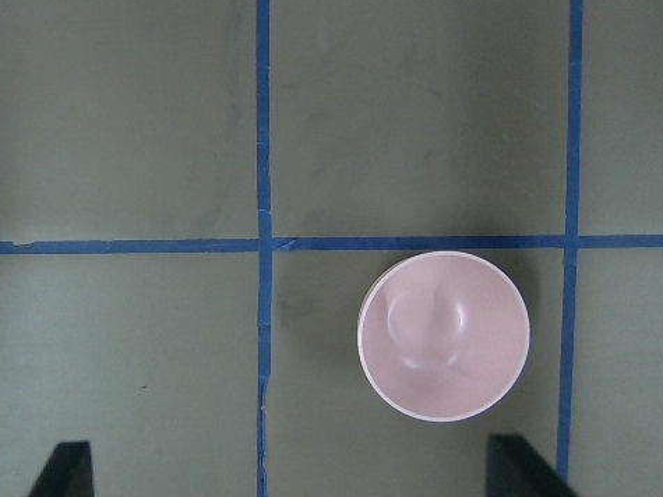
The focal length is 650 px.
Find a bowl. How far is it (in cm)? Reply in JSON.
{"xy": [444, 319], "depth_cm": 49.5}
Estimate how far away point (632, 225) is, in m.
0.496
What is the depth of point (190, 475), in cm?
50.0
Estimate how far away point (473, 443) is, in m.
0.507
